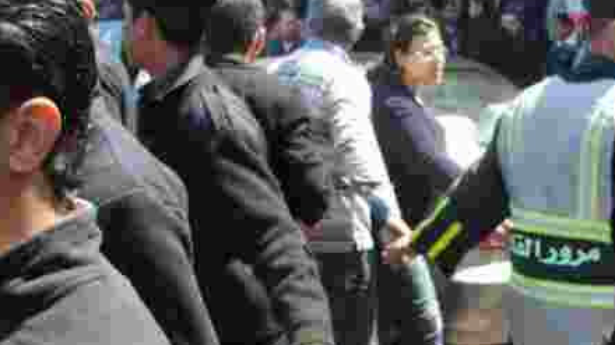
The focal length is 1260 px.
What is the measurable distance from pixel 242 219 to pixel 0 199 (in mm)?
1982

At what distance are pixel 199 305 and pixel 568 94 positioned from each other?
64.8 inches

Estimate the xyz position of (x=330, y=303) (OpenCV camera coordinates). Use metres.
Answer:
(0.10, 0.56, 5.39)

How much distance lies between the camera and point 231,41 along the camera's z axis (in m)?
4.54

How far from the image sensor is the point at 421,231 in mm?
3801

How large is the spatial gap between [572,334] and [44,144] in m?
2.34

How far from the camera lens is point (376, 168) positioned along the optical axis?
17.2ft

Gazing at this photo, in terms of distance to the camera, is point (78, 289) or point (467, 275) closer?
point (78, 289)

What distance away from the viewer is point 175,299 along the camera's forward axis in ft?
8.19

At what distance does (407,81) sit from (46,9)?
3985 millimetres

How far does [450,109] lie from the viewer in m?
7.32

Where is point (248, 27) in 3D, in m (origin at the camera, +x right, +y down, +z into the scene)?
(-0.21, -0.51, 4.54)

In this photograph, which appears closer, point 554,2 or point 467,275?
point 467,275

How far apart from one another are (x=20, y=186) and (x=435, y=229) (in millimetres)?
2218

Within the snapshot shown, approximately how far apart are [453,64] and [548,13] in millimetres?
8039

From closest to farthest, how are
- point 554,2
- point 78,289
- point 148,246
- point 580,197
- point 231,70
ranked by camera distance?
point 78,289 → point 148,246 → point 580,197 → point 231,70 → point 554,2

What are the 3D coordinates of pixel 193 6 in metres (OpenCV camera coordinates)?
(-0.33, -0.49, 3.77)

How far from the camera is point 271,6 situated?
15724 mm

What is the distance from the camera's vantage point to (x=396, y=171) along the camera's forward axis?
5673 mm

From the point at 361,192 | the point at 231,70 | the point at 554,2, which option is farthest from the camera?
the point at 554,2

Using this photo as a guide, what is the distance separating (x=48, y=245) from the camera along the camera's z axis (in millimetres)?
1639

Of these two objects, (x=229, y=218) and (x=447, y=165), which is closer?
(x=229, y=218)

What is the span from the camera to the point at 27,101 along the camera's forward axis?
5.73 ft
